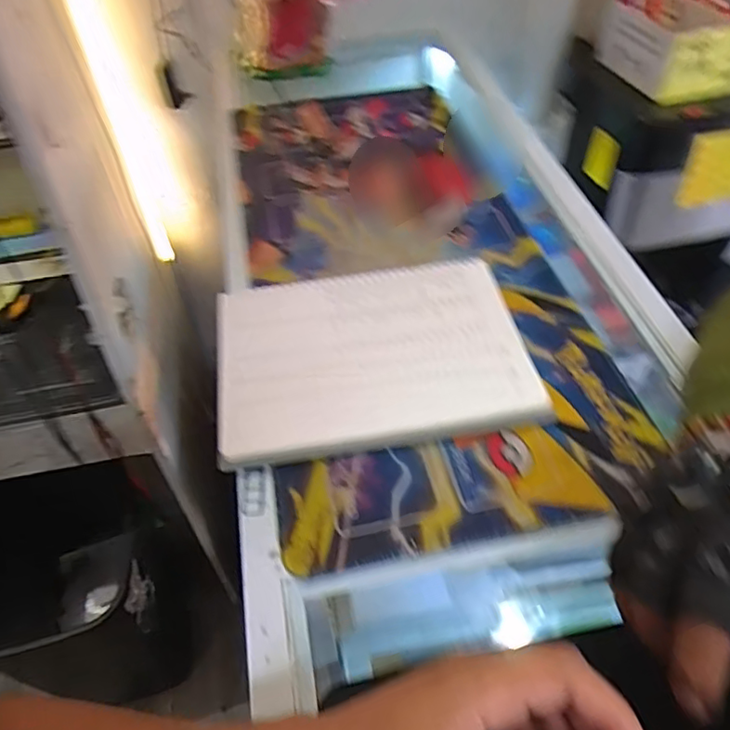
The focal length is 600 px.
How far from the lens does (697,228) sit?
1018mm

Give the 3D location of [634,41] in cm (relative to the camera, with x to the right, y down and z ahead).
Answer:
(38.6, -46.3, 85.6)

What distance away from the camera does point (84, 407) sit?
0.829m

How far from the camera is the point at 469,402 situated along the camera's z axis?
1.568 ft

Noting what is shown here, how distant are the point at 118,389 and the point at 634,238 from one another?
0.858 metres

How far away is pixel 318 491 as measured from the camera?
0.439m

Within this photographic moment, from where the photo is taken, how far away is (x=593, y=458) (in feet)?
1.478

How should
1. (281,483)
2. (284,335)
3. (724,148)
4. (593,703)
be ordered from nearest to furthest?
(593,703), (281,483), (284,335), (724,148)

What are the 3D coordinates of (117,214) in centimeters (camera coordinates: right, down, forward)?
(-39.6, -24.1, 95.8)

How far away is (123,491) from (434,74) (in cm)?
106.9

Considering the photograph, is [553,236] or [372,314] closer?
[372,314]

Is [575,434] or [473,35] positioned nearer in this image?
[575,434]

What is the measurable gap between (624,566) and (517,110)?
951mm

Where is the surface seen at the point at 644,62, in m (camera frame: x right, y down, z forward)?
(0.402, -0.435, 0.862)

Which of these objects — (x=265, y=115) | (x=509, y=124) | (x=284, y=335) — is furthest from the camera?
(x=509, y=124)

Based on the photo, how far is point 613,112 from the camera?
3.066 ft

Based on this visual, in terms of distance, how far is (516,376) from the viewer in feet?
1.642

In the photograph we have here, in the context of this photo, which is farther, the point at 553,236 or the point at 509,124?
the point at 509,124

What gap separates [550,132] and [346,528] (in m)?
0.879

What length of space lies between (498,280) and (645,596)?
359mm

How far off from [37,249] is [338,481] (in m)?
0.801

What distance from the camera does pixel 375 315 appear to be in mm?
538

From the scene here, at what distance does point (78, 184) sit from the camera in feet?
2.829
